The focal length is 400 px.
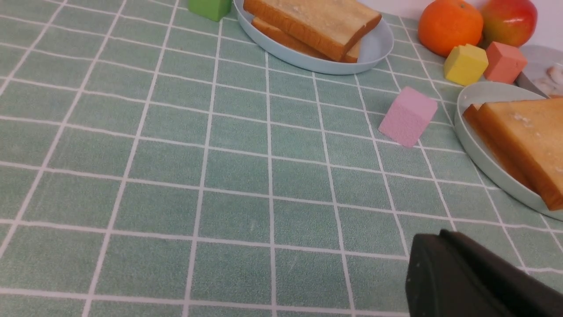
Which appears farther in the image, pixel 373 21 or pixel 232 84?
pixel 373 21

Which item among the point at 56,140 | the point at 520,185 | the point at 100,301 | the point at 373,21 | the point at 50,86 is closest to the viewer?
the point at 100,301

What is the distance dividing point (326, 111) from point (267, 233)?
0.497 ft

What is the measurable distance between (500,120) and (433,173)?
8.7 centimetres

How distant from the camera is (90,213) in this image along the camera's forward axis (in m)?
0.23

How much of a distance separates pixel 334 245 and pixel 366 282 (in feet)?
0.10

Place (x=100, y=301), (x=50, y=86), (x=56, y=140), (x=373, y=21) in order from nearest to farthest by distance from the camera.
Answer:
(x=100, y=301)
(x=56, y=140)
(x=50, y=86)
(x=373, y=21)

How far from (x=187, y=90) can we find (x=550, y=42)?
0.57 metres

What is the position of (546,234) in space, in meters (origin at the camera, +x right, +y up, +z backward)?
(0.215, -0.058, -0.326)

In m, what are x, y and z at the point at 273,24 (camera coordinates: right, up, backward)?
(-0.011, 0.139, -0.399)

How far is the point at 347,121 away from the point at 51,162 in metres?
0.23

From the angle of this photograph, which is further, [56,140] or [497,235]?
[497,235]

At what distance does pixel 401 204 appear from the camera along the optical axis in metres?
0.30

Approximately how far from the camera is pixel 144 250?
0.730 ft

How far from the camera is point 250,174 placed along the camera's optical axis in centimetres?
28.4

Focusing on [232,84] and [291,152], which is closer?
[291,152]

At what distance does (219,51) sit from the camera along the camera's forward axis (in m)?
0.38

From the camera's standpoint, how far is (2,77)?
28.4 cm

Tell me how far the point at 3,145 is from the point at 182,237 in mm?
126

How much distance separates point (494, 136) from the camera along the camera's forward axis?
1.213 feet

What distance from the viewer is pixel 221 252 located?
0.771 feet

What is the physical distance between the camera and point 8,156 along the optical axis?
24.1 centimetres

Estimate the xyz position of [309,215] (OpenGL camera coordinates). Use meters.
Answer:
(0.018, -0.036, -0.273)
